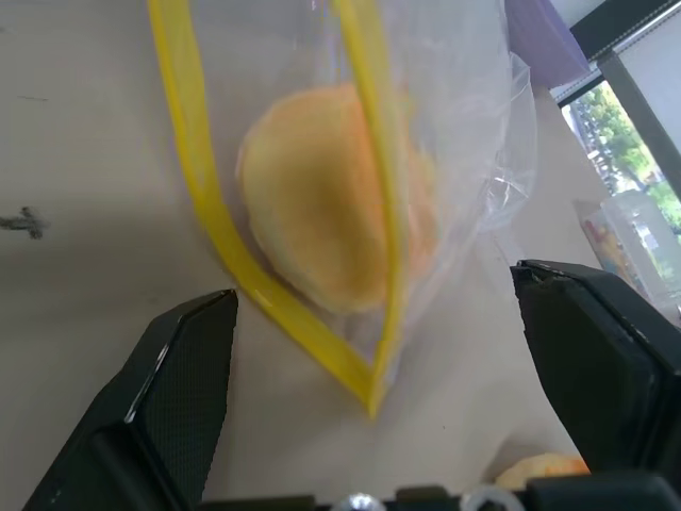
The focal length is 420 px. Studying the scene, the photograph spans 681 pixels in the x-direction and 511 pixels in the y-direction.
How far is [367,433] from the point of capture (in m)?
0.116

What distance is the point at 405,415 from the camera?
0.415 ft

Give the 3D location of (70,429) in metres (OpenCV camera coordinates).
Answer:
(-0.048, 0.031, 0.075)

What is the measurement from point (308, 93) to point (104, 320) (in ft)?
0.239

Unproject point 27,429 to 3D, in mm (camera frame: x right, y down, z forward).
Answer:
(-53, 30, 70)

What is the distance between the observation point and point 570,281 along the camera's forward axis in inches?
2.99

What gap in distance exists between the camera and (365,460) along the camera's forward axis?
111 millimetres

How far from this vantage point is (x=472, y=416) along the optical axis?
0.146m

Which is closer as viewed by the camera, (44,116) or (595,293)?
(595,293)

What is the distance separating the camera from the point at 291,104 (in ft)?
0.349

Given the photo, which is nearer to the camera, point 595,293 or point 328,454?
point 595,293

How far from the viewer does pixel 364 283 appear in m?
0.103

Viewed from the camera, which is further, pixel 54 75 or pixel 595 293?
pixel 54 75

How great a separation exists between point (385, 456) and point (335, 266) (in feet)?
0.185

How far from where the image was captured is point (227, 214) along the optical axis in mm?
104

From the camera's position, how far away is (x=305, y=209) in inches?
4.00

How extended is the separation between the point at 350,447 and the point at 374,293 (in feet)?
0.140

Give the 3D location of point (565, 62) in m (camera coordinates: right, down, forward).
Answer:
(0.214, -0.180, 0.385)

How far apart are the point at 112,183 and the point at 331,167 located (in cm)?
5.2

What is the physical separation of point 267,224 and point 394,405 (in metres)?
0.067

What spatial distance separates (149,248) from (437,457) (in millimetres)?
103
